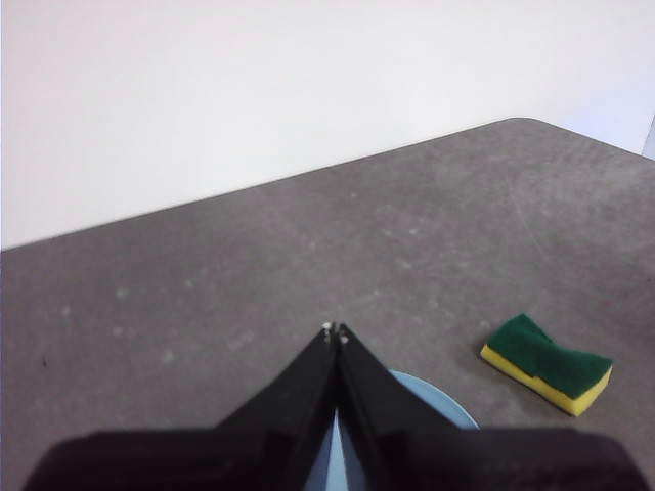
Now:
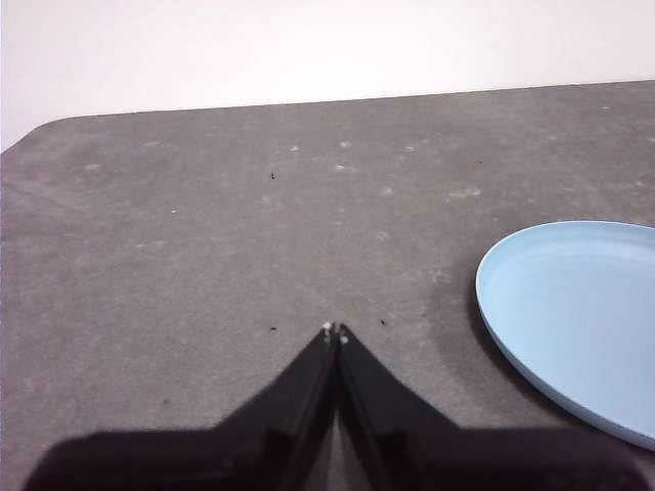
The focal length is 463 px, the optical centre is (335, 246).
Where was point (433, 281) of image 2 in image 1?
hidden
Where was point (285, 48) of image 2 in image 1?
[35, 191]
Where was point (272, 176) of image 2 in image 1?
[44, 366]
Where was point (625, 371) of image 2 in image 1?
out of view
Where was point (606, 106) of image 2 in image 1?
[353, 197]
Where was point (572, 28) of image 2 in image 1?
[315, 127]
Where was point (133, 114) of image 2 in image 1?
out of view
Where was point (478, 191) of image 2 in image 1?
[251, 337]
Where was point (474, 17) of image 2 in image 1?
[228, 133]
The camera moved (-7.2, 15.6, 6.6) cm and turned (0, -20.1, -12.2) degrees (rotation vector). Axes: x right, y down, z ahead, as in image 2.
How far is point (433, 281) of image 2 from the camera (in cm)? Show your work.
Same point in image 1: hidden, so can't triangulate
Depth by eye ~ 34.4 cm
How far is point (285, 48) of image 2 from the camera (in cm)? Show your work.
Same point in image 1: (35, 191)
Lens distortion: small
Corrected for the turn = (35, 191) rotated by (0, 20.1, 12.2) degrees = (243, 161)
Parallax in y = 161 - 48 = 113 px
Pixels from centre = 161 - 246 = -85 px
Depth = (focal length * move down - pixels from centre * move ahead) / parallax = (463 * 15.6 - (-85) * 6.6) / 113 = (7222.8 - (-561)) / 113 = 7783.8 / 113 = 68.9 cm
